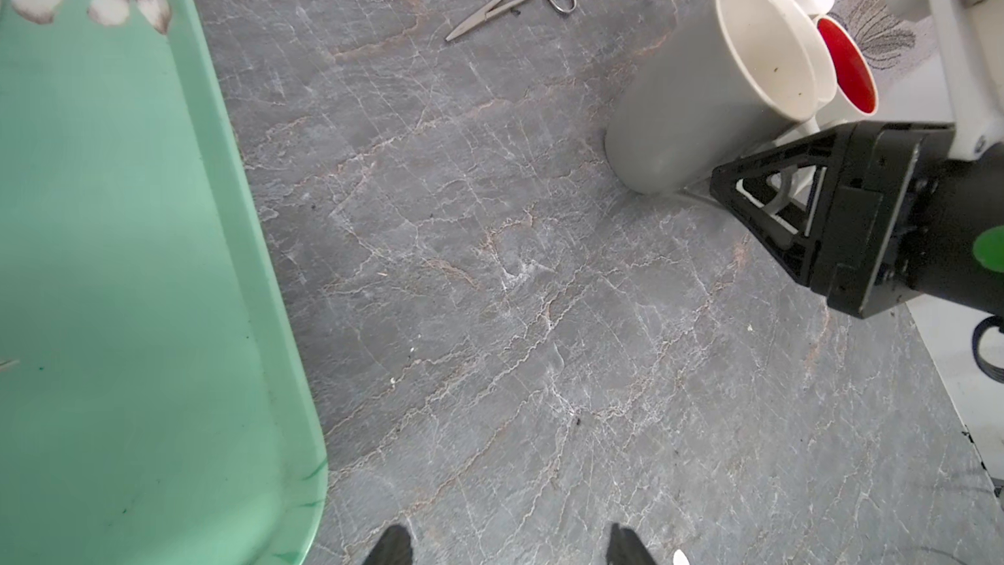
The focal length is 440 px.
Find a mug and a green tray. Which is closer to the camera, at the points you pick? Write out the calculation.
Mug: pixel (724, 87), depth: about 21.1 cm
Green tray: pixel (97, 522), depth: about 13.3 cm
Depths: 13.3 < 21.1
Answer: green tray
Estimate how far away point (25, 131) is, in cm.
14.9
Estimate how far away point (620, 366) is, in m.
0.25
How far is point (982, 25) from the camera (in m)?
0.16
